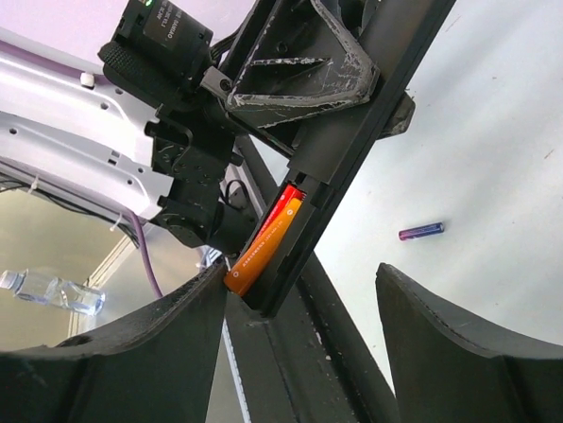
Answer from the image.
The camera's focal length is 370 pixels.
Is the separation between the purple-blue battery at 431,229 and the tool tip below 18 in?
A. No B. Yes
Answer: B. Yes
